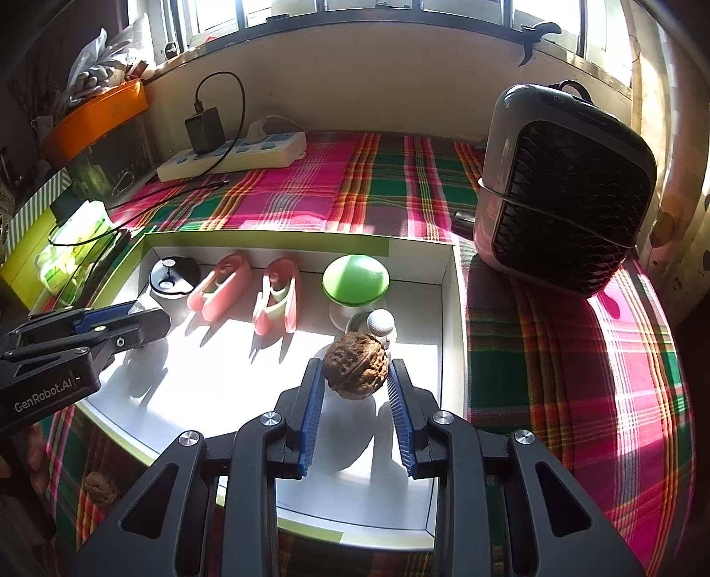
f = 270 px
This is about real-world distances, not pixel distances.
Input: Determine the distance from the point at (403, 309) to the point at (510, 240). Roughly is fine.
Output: about 8 cm
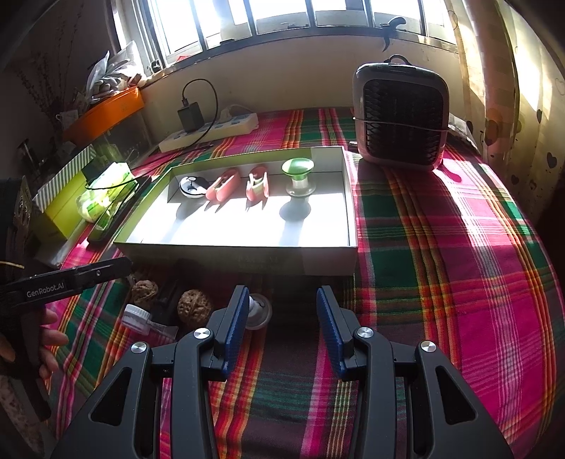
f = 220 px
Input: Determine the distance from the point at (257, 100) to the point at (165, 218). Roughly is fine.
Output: about 41 cm
